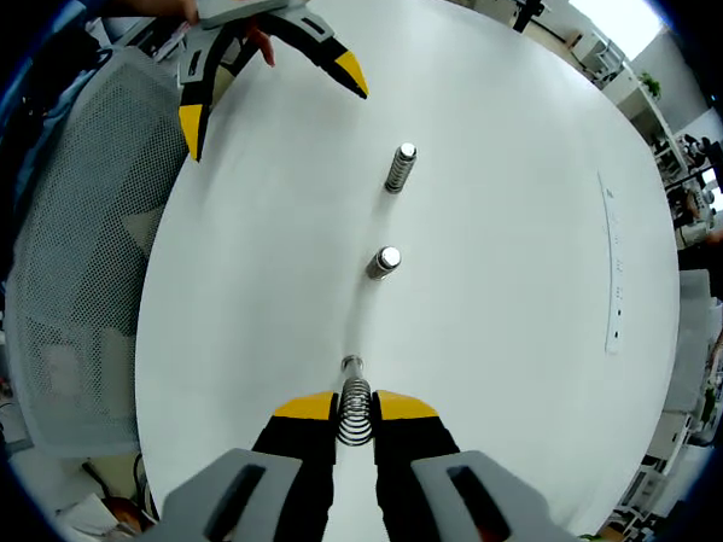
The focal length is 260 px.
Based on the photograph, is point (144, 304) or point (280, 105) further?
point (280, 105)

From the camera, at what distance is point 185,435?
0.168 metres

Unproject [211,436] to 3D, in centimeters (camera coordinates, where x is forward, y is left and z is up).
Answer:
(17.2, 14.1, -15.6)

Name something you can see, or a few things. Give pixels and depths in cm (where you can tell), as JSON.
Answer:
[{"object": "spring", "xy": [353, 420], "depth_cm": 10.0}, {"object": "grey mesh chair", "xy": [76, 278]}]

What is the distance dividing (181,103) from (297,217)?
14.5cm

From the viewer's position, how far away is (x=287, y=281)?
0.200 m

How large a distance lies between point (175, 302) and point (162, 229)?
0.076m

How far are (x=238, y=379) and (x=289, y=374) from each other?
0.046 meters

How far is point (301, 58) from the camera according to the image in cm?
24.1

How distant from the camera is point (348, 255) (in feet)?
0.681

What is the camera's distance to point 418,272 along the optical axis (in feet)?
0.691

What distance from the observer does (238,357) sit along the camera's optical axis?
0.614 ft

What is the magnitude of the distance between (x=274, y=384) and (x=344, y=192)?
0.572 feet

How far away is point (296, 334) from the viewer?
195 millimetres

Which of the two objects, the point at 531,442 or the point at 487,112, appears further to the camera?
the point at 487,112

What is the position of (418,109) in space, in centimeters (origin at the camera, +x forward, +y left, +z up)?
(23.8, -6.4, 18.1)

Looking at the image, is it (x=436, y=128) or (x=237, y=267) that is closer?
(x=237, y=267)

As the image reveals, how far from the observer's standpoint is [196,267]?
195 mm
